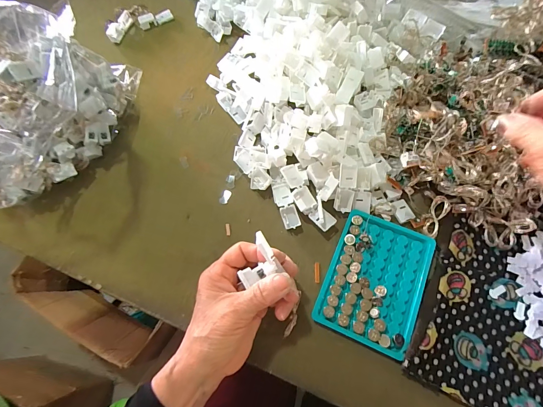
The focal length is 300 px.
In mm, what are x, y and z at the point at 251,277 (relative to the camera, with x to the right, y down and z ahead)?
(-19, 68, 274)

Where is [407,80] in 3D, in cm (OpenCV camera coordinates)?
(16.5, -14.9, 36.6)

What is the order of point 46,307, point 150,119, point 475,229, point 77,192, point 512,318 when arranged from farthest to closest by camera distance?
1. point 46,307
2. point 150,119
3. point 77,192
4. point 475,229
5. point 512,318

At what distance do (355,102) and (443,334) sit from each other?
0.28 metres

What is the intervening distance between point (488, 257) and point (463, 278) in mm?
39

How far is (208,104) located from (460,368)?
16.77 inches

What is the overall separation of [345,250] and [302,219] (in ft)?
0.20

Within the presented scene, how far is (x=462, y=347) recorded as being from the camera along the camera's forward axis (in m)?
0.29

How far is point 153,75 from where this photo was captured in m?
0.45

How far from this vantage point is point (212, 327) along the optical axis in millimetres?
244

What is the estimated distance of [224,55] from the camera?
1.469 feet

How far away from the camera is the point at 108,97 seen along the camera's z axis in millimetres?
398

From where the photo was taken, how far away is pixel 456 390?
27.1cm

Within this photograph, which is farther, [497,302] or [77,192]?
[77,192]

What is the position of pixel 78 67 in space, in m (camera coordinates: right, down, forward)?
(-0.240, -0.169, 0.367)

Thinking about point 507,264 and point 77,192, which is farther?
point 77,192

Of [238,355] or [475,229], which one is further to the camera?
[475,229]

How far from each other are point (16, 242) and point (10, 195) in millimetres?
57

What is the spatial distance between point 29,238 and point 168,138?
20.6cm

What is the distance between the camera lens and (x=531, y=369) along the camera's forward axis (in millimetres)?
276

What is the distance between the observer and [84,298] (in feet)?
2.60

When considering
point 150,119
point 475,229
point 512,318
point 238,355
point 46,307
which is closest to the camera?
point 238,355

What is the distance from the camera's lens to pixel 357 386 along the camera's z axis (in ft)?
0.92
